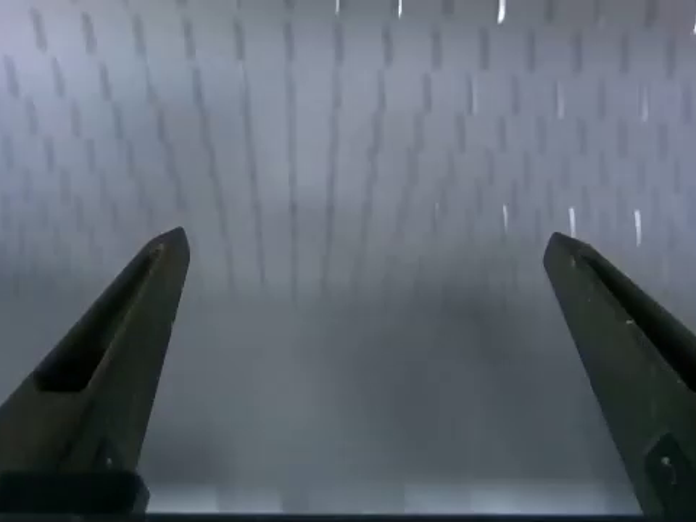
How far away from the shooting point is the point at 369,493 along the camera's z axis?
11.75 inches

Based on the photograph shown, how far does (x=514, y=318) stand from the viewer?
1.286 ft

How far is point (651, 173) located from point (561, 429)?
0.606ft

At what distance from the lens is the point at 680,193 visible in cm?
33.4

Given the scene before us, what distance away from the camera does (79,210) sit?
1.036ft

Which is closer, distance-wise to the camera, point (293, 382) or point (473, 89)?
point (473, 89)

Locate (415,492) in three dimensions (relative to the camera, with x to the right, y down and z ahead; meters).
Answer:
(0.043, 0.147, 0.302)

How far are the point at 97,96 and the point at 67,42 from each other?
0.029 m

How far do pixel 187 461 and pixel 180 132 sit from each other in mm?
207

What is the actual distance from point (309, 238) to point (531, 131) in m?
0.158

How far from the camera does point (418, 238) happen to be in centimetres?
34.3

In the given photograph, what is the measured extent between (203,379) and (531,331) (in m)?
0.258

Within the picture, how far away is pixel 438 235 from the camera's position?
1.122 feet

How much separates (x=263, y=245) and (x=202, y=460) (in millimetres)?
148

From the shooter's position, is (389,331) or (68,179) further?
(389,331)

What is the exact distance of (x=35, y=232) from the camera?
0.326 meters

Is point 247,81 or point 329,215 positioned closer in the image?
point 247,81

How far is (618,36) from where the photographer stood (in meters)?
0.262

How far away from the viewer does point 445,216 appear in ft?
1.092

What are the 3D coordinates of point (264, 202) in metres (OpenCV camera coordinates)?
(-0.055, -0.039, 0.317)

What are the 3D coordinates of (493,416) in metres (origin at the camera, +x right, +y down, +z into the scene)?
(0.103, 0.111, 0.340)
